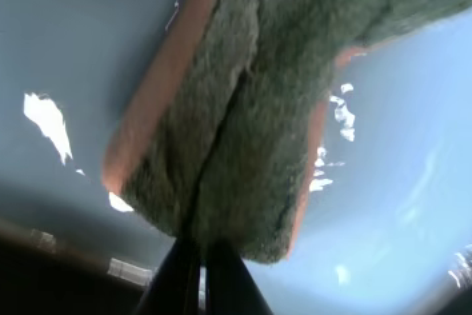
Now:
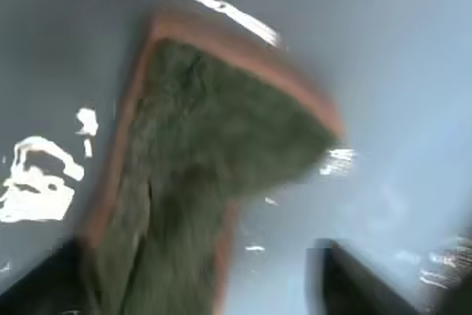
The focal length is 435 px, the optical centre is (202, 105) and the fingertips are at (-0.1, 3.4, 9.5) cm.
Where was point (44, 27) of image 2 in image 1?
out of view
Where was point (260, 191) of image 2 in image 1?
[402, 32]
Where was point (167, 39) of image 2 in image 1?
out of view
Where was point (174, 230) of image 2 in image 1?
[288, 69]
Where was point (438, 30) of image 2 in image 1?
out of view
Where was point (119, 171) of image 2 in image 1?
out of view
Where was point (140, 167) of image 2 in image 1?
out of view
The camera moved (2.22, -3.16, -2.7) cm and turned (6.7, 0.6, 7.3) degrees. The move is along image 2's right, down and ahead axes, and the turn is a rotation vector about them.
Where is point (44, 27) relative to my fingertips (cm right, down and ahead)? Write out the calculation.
In image 1: out of view, so can't triangulate
Depth ≈ 11.2 cm
Right of the camera = (x − centre x) × depth / focal length = (44 − 202) × 11.2 / 435 = -4.1 cm
Down from the camera = (y − centre y) × depth / focal length = (27 − 105) × 11.2 / 435 = -2.0 cm
Offset = (right, down, depth) − fingertips = (-4.1, -2.0, 11.2) − (-0.1, 3.4, 9.5) = (-4.0, -5.4, 1.7) cm
Between the fingers? no
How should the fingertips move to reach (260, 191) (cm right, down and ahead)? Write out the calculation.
In image 1: (402, 32)
Lens distortion: small
Without the rotation = (402, 32) rotated by (-6.7, -0.6, -7.3) degrees = (386, 60)
Shift in y = 60 − 191 = -131 px
Pixels from centre = 60 − 105 = -45 px
Depth = (focal length × move down − pixels from centre × move ahead) / shift = (435 × (-3.16) − (-45) × (-2.7)) / (-131) = (-1374.6 − 121.5) / (-131) = -1496.1 / (-131) = 11.4 cm
Right of the camera = (x − centre x) × depth / focal length = (260 − 202) × 11.4 / 435 = 1.5 cm
Down from the camera = (y − centre y) × depth / focal length = (191 − 105) × 11.4 / 435 = 2.3 cm
Offset = (right, down, depth) − fingertips = (1.5, 2.3, 11.4) − (-0.1, 3.4, 9.5) = (1.6, -1.1, 1.9) cm
Between the fingers? no
